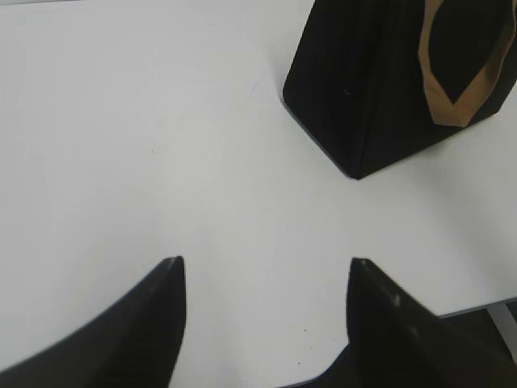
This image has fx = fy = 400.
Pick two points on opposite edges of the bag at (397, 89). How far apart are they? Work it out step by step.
Physical size ~ 27.8 cm
Edges: (283, 89), (510, 89)
Apparent size = 510 - 283 = 227 px
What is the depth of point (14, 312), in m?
0.333
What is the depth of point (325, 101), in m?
0.434
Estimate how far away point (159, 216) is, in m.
0.396
